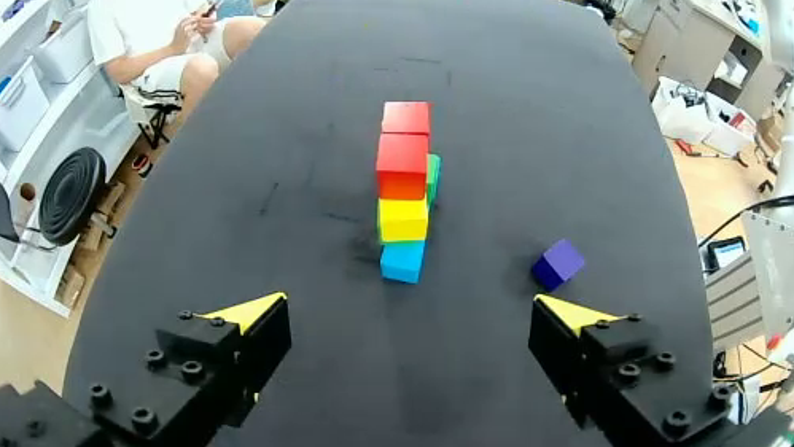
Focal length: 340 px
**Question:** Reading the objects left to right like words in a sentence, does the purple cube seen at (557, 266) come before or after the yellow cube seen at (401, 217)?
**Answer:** after

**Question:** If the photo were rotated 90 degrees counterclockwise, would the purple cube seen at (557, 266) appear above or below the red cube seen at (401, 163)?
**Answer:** above

